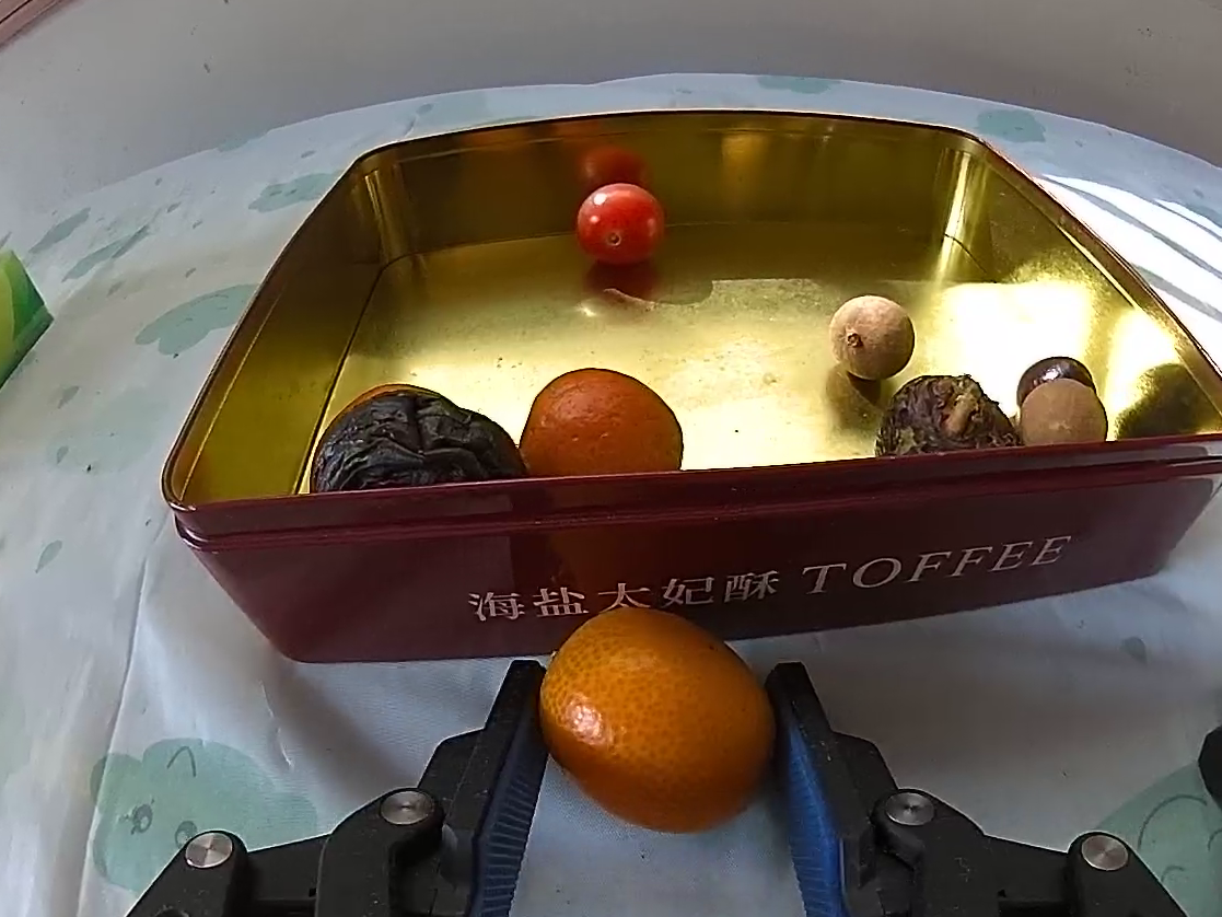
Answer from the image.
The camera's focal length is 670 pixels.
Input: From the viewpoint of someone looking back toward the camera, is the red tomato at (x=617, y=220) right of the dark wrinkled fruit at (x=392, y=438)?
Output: No.
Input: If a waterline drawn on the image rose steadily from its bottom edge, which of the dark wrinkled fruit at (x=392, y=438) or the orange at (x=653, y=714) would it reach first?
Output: The orange.
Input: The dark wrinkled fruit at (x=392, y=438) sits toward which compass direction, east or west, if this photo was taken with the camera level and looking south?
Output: East.
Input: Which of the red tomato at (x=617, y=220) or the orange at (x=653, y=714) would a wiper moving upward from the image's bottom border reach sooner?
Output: The orange.
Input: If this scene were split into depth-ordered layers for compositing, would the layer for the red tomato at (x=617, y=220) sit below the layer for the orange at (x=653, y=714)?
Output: Yes.
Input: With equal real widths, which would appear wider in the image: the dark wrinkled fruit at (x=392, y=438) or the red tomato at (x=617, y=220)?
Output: The dark wrinkled fruit.
